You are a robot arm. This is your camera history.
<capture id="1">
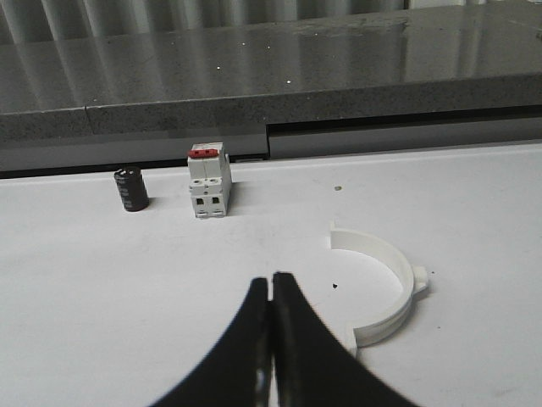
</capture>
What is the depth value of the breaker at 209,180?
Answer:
Roughly 45.4 centimeters from the viewpoint.
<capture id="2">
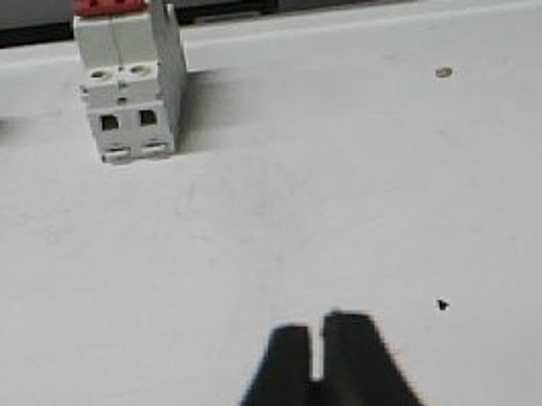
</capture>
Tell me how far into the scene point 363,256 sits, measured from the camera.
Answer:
Somewhere near 39.0 centimeters.
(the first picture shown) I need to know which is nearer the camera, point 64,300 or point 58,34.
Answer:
Closer: point 64,300
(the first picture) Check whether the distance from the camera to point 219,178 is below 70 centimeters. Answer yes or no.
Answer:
yes
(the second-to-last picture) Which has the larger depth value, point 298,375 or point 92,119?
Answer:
Point 92,119 lies farther out.
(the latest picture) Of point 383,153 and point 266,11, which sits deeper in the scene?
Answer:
Point 266,11, it's more distant.
